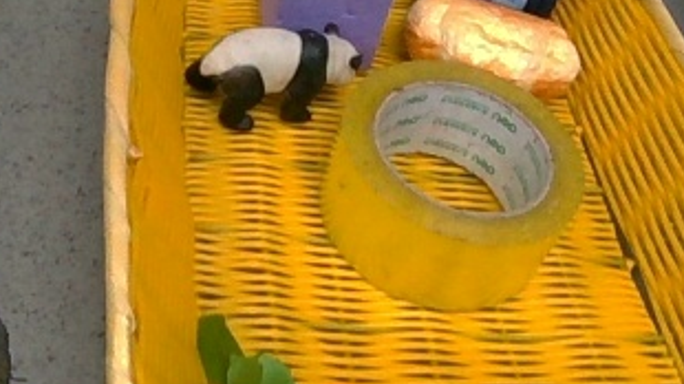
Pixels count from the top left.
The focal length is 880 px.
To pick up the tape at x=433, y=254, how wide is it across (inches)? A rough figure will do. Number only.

4

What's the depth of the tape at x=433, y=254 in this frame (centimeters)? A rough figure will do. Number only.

36

